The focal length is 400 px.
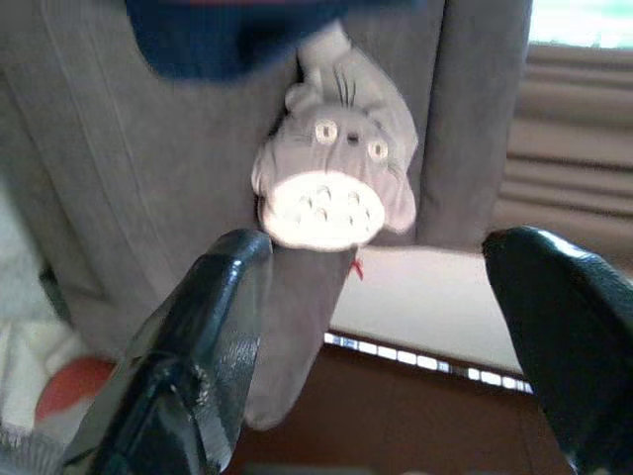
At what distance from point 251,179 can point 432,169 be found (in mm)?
539

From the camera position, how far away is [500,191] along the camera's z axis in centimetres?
110.0

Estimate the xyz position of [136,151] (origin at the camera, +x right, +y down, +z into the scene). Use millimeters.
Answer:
(-230, -101, 509)

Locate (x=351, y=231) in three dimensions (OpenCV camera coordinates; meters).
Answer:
(0.066, 0.000, 0.757)

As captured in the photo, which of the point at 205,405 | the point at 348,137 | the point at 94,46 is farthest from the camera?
the point at 348,137

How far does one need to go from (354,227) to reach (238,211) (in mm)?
216

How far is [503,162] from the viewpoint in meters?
1.034

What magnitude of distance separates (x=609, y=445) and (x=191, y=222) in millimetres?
601

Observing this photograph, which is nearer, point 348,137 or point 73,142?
point 73,142

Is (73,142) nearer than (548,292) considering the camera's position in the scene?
No

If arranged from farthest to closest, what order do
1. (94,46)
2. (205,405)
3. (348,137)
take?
1. (348,137)
2. (94,46)
3. (205,405)

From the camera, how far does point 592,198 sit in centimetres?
105.9

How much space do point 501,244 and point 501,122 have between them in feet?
3.317

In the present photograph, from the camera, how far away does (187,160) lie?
567 millimetres

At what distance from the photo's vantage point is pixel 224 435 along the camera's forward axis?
69 millimetres

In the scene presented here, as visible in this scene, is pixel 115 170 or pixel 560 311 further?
pixel 115 170

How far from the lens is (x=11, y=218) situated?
750mm

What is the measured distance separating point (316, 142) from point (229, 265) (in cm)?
61.8

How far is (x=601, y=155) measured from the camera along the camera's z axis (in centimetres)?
100.4

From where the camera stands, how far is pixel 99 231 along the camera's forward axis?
588 mm

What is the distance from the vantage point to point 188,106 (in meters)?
0.536

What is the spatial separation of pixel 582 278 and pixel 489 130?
40.29 inches

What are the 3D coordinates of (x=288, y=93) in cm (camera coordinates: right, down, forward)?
(-5.1, -24.6, 71.2)
